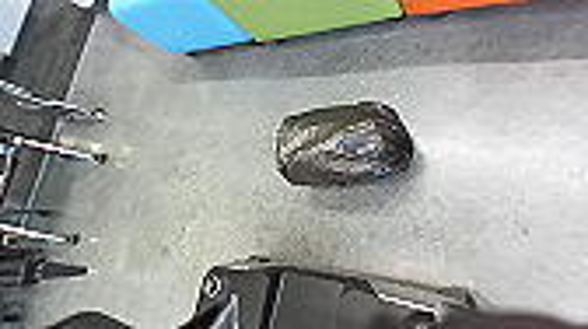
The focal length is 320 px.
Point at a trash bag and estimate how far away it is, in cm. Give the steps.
Location: (348, 152)
Edge pixels: (278, 152), (407, 136)
Span in the image = sqrt((407 - 278)^2 + (152 - 136)^2) = 130 px
True span ≈ 33.8 cm
Depth = focal length * true span / span in the image = 320 * 33.8 / 130 = 83.2 cm
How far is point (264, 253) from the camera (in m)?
1.114
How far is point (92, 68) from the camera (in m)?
2.486
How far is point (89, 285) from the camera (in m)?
1.683
